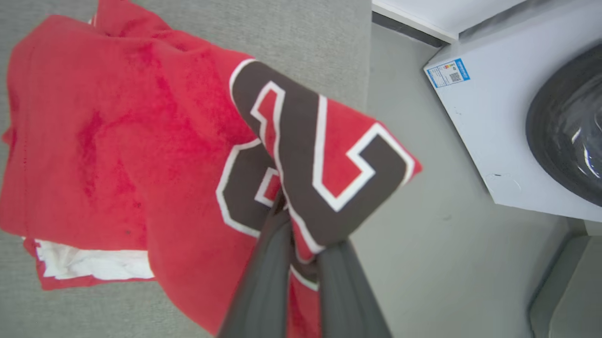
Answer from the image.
**For my lab report, what is the width of the blue-edged label at x=448, y=72?
A. 7.3 centimetres
B. 4.4 centimetres**
A

**which one closer to camera, the white front-loading washing machine at x=475, y=141 or the red T-shirt at x=118, y=131?
A. the red T-shirt
B. the white front-loading washing machine**
A

**What's the depth of the blue-edged label at x=448, y=72 in this frame?
A. 103.3 centimetres
B. 219.9 centimetres
C. 70.8 centimetres
D. 150.7 centimetres**
C

**In three-dimensional space, how far apart are the red T-shirt at x=118, y=131 and the blue-edged label at x=448, y=72?
A. 85.7 centimetres
B. 179.9 centimetres**
A

